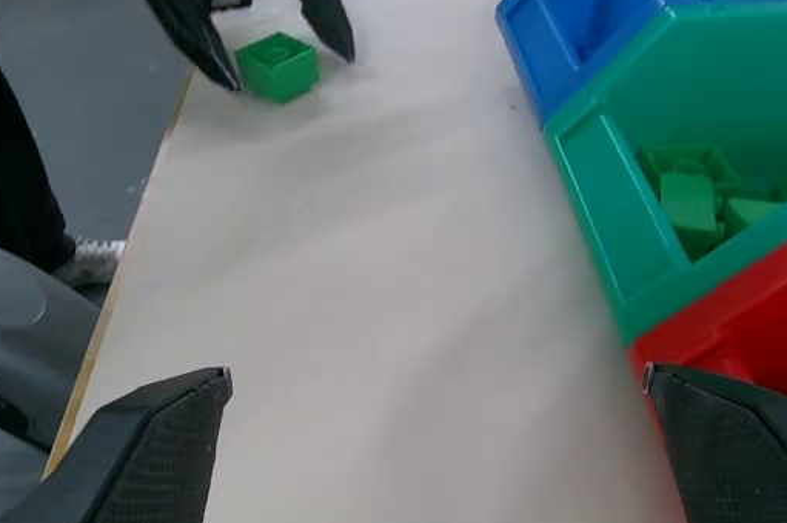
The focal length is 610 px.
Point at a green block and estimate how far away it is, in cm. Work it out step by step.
Pixel: (277, 66)
Edge pixels: (244, 84), (314, 52)
Size in the image = √((314 − 244)² + (84 − 52)²) = 77 px
True size ≈ 4.3 cm
Distance from the camera = focal length × true size ÷ size in the image = 610 × 4.3 ÷ 77 = 34.1 cm
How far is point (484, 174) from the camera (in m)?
0.30
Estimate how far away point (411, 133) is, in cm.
32.2
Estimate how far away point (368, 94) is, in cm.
34.9
